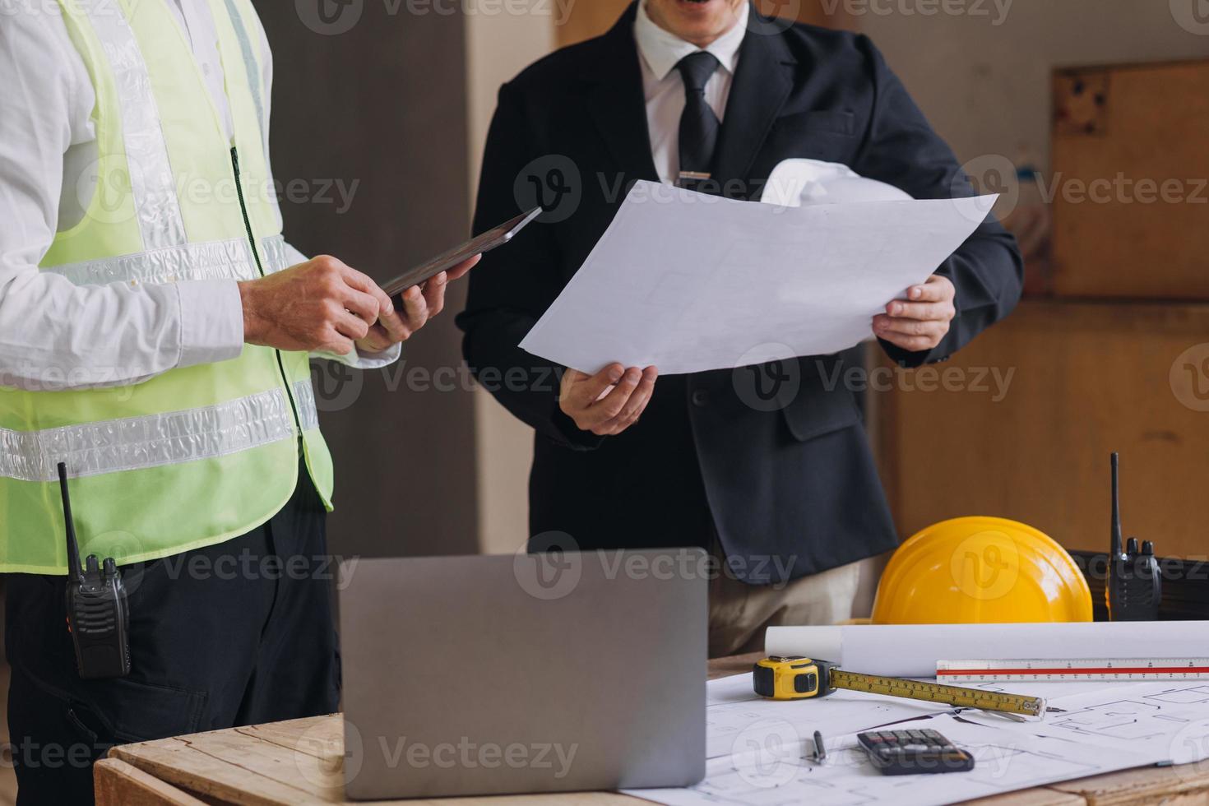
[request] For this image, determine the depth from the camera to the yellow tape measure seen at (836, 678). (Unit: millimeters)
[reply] 2202 mm
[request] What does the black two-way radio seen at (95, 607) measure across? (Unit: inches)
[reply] 2.5 in
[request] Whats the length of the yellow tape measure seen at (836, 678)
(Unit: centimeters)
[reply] 32.0 cm
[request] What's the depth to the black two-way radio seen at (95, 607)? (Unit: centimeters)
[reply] 221.6 cm
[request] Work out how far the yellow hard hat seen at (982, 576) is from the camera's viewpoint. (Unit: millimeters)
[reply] 2325 mm
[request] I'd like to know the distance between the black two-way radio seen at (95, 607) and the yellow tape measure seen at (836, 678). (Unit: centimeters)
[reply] 81.7 cm
